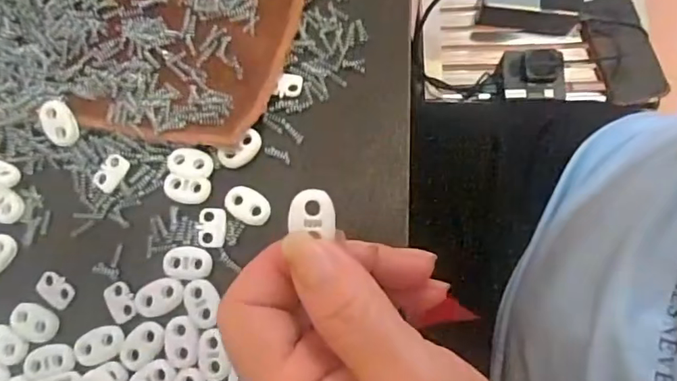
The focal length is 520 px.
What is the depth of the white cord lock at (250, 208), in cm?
24.8
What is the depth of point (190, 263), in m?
0.24
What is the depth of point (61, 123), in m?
0.25
